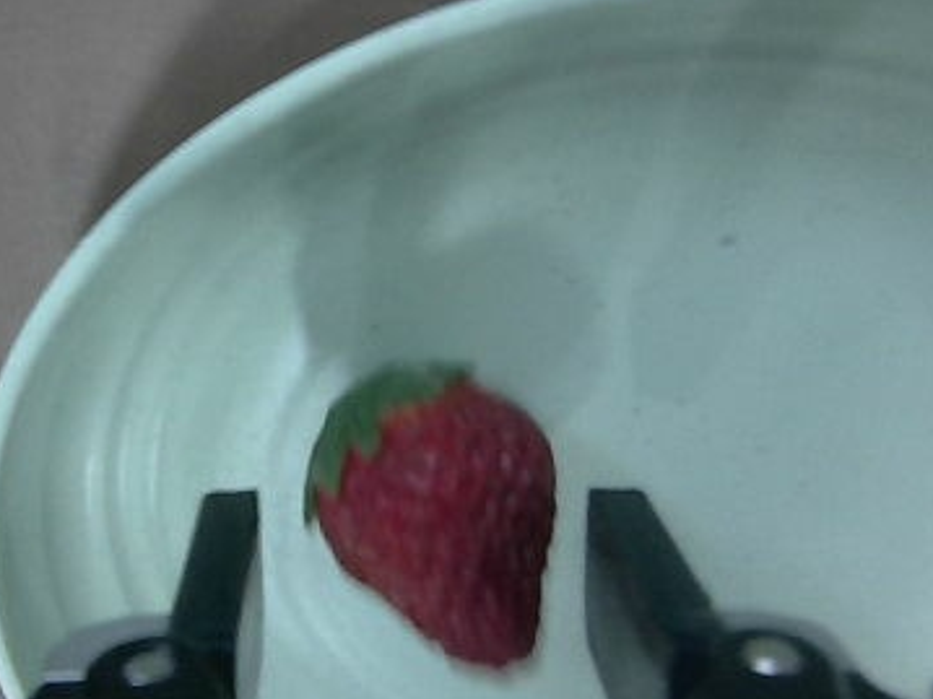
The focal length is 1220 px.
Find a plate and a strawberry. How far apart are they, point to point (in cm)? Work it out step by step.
Plate: pixel (791, 224), depth ≈ 14.7 cm
Strawberry: pixel (432, 471), depth ≈ 14.7 cm
Difference across the image ≈ 5.3 cm
Depth difference = 14.7 − 14.7 = 0.0 cm
Total distance = √(difference across the image² + depth difference²) = √(5.3² + 0.0²) = 5.3 cm
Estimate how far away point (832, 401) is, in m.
0.161
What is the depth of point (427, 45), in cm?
12.0
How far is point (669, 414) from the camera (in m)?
0.165
